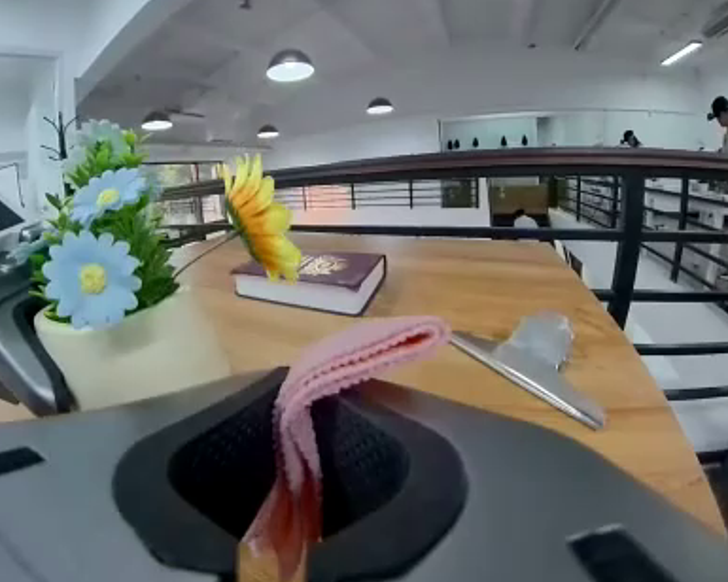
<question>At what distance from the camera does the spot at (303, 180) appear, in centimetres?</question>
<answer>92.9 cm</answer>
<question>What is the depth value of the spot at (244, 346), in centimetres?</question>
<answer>31.7 cm</answer>
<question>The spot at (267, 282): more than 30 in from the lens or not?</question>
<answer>nope</answer>
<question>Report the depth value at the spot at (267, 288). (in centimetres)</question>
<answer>42.2 cm</answer>
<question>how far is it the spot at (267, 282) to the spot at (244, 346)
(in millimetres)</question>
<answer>127 mm</answer>
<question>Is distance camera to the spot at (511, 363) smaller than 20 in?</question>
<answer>yep</answer>
